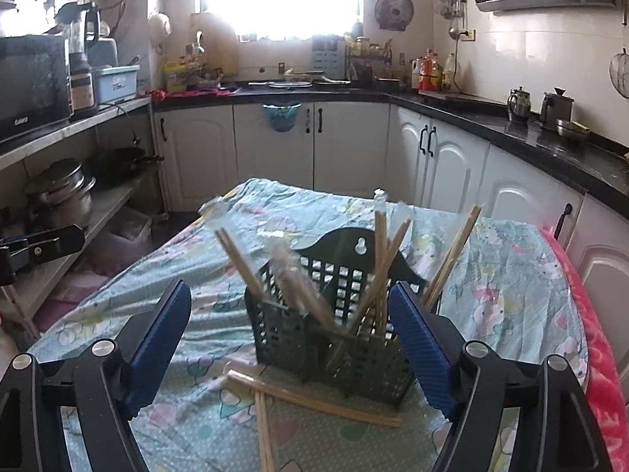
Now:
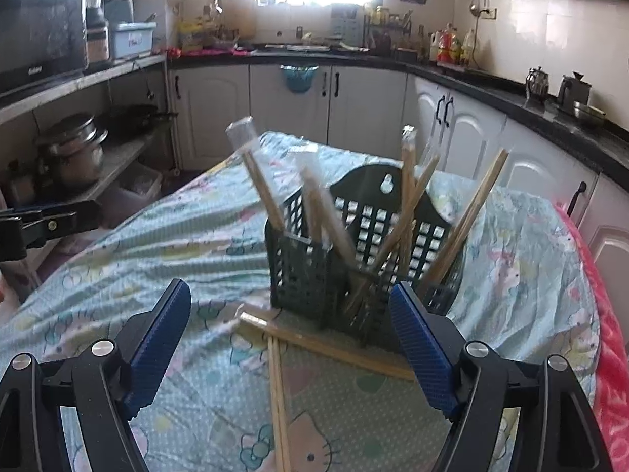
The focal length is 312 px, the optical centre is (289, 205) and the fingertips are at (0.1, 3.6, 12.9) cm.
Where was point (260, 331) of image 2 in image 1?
[248, 387]
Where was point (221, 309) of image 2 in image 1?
[209, 366]
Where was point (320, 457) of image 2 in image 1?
out of view
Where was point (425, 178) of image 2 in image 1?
[398, 238]
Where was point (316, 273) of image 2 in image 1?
[296, 334]
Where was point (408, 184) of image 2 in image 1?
[381, 246]
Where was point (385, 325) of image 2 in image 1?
[366, 373]
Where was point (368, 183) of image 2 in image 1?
[343, 245]
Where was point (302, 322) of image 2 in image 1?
[287, 376]
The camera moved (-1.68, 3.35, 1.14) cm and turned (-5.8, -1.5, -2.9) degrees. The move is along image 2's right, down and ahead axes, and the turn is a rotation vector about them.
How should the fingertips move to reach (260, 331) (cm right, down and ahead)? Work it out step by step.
In image 1: (248, 387)
Lens distortion: too large to triangulate
Depth ≈ 30.4 cm
Right of the camera ≈ -3.0 cm
Down from the camera ≈ 13.1 cm
Offset = (right, down, depth) - fingertips = (-3.0, 13.1, 30.4) - (0.1, 3.6, 12.9) = (-3.1, 9.5, 17.5) cm
Is that point where the fingertips would close? no
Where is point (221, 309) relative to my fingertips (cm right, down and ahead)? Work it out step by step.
In image 1: (209, 366)
Lens distortion: too large to triangulate
Depth ≈ 32.3 cm
Right of the camera ≈ -7.6 cm
Down from the camera ≈ 11.4 cm
Offset = (right, down, depth) - fingertips = (-7.6, 11.4, 32.3) - (0.1, 3.6, 12.9) = (-7.7, 7.8, 19.4) cm
Is that point where the fingertips would close? no
